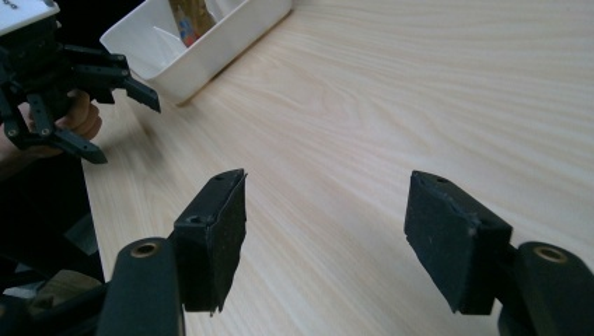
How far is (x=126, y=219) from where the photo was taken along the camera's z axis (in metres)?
0.298

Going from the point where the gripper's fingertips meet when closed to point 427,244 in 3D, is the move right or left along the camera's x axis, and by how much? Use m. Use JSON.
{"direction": "right", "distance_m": 0.029}

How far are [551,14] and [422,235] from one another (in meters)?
0.236

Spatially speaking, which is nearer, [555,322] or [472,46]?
[555,322]

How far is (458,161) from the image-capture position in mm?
183

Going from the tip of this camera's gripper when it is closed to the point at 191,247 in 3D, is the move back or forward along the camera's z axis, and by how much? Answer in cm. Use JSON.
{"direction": "back", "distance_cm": 4.4}

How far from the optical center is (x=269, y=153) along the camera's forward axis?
0.864ft

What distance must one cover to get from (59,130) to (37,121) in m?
0.020

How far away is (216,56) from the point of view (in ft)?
1.244

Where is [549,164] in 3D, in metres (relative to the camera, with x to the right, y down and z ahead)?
(0.134, -0.002, 0.160)

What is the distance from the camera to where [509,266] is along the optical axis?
0.223 ft

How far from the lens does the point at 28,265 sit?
499mm

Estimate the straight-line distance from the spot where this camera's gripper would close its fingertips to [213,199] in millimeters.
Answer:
44

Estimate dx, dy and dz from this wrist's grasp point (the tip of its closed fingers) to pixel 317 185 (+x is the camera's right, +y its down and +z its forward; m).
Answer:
(0.006, 0.006, 0.107)

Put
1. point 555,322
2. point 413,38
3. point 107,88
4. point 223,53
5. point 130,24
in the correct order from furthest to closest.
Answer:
point 130,24 > point 223,53 > point 107,88 > point 413,38 > point 555,322

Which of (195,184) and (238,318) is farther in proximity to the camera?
(195,184)

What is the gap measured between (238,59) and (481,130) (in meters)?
0.313

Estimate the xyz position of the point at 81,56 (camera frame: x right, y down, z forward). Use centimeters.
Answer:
(-21.6, -11.2, 30.4)

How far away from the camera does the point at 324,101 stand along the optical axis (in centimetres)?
27.3

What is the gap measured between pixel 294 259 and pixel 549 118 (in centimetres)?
17.2

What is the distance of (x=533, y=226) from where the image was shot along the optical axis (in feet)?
0.480

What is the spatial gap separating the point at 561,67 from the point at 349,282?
0.188 metres

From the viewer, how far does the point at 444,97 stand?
0.217m

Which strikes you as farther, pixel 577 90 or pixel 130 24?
pixel 130 24

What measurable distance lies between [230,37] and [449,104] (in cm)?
27.7

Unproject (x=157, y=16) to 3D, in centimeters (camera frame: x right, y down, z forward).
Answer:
(-20.1, -22.0, 43.9)

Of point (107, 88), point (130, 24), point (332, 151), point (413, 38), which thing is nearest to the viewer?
point (332, 151)
